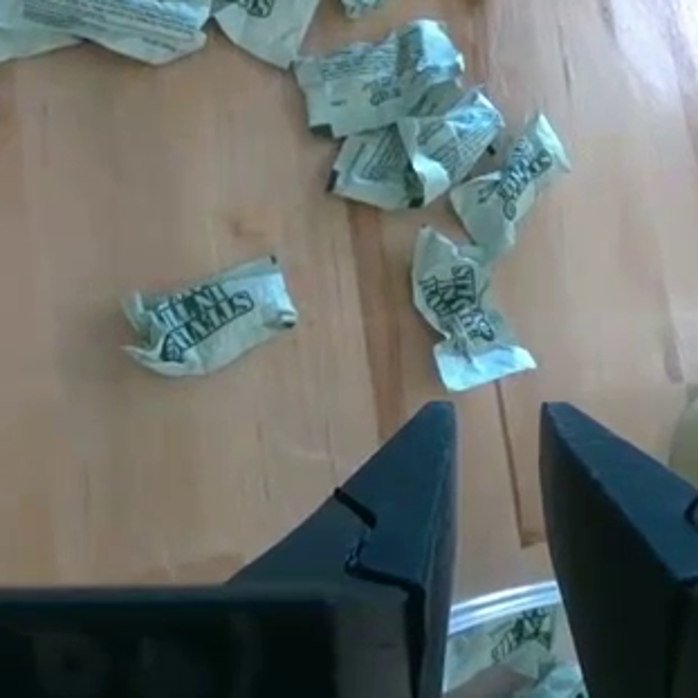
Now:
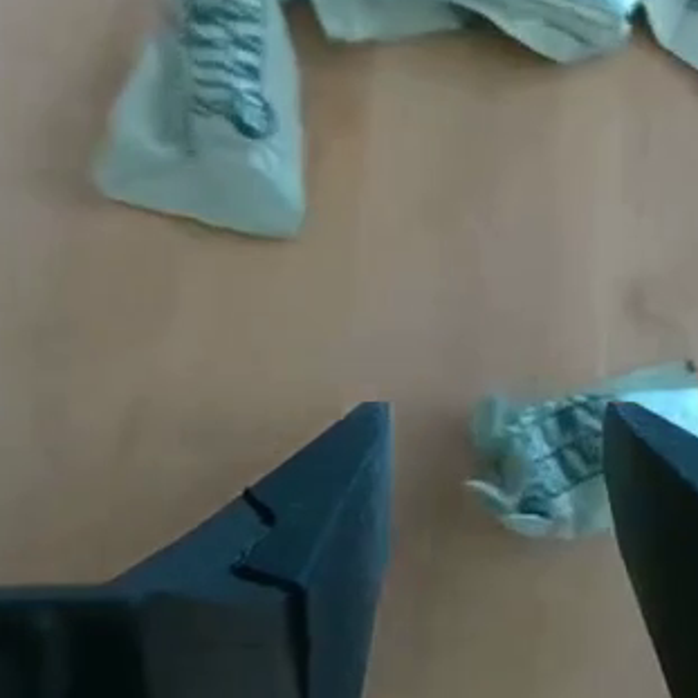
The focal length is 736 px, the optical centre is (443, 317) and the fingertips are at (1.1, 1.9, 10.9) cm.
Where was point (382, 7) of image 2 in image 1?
[12, 37]
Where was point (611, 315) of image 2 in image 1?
[217, 232]
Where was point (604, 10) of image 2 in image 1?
[180, 28]
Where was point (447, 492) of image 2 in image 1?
[109, 353]
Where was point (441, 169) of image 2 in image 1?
[79, 148]
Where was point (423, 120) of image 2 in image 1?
[59, 113]
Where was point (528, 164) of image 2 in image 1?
[144, 138]
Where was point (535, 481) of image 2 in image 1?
[171, 342]
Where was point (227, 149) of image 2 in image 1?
out of view
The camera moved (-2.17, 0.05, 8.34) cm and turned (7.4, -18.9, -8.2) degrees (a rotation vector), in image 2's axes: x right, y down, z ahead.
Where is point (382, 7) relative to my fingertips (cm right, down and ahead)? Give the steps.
Match in image 1: (12, 37)
Lens distortion: small
Without the rotation = (12, 37) rotated by (-7.4, 18.9, 8.2) degrees = (333, 132)
Disparity in y = 132 - 7 = 125 px
Pixels from centre = 132 - 317 = -185 px
Depth = (focal length * move down - pixels from centre * move ahead) / disparity = (736 * 0.05 - (-185) * 8.34) / 125 = (36.8 - (-1542.9)) / 125 = 1579.7 / 125 = 12.6 cm
Right of the camera = (x - centre x) * depth / focal length = (382 - 443) * 12.6 / 736 = -1.0 cm
Down from the camera = (y - centre y) * depth / focal length = (7 - 317) * 12.6 / 736 = -5.3 cm
Offset = (right, down, depth) - fingertips = (-1.0, -5.3, 12.6) - (1.1, 1.9, 10.9) = (-2.1, -7.2, 1.7) cm
Between the fingers? no
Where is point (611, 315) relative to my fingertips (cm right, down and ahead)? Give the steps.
Match in image 1: (217, 232)
Lens distortion: small
Without the rotation = (217, 232) rotated by (-7.4, 18.9, 8.2) degrees = (474, 317)
Disparity in x = 474 - 611 = -137 px
Pixels from centre = 474 - 443 = 31 px
Depth = (focal length * move right - pixels from centre * move ahead) / disparity = (736 * (-2.17) - 31 * 8.34) / (-137) = (-1597.12 - 258.54) / (-137) = -1855.66 / (-137) = 13.5 cm
Right of the camera = (x - centre x) * depth / focal length = (611 - 443) * 13.5 / 736 = 3.1 cm
Down from the camera = (y - centre y) * depth / focal length = (315 - 317) * 13.5 / 736 = 0.0 cm
Offset = (right, down, depth) - fingertips = (3.1, 0.0, 13.5) - (1.1, 1.9, 10.9) = (2.0, -1.9, 2.6) cm
Between the fingers? no
